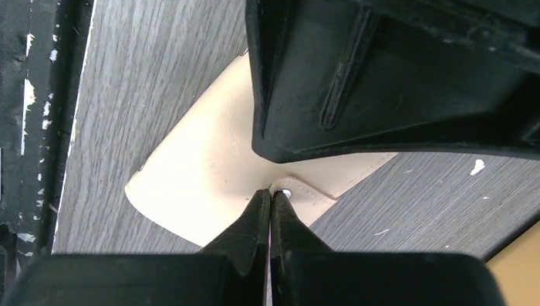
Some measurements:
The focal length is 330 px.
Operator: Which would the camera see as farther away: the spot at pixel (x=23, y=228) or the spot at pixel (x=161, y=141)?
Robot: The spot at pixel (x=23, y=228), I'd say.
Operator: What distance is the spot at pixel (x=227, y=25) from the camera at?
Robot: About 123mm.
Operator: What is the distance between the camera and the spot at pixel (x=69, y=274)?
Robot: Somewhere near 33mm.
